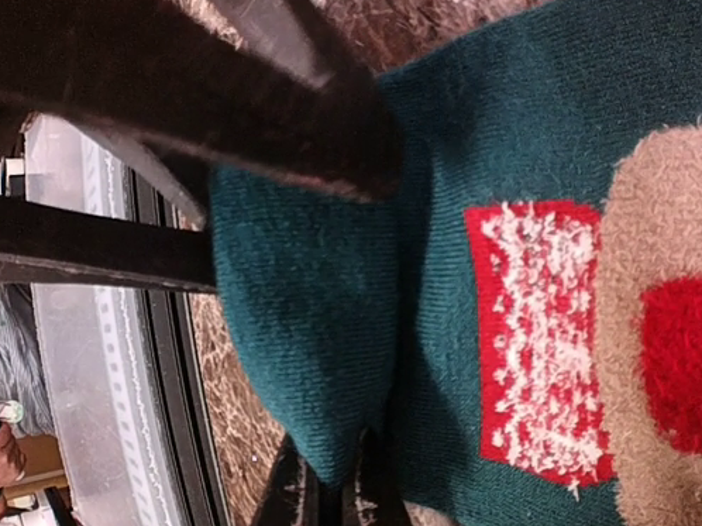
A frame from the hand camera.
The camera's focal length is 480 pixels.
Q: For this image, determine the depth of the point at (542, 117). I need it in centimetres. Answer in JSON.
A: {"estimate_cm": 6.2}
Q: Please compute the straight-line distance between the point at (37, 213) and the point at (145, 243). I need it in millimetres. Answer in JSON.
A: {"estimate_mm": 18}
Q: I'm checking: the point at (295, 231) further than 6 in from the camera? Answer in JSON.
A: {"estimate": false}
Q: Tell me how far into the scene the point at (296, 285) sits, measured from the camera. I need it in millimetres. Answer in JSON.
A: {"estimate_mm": 70}
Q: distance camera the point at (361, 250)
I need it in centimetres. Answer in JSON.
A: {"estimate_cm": 7.3}
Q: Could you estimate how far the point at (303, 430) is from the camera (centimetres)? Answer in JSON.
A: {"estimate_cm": 7.0}
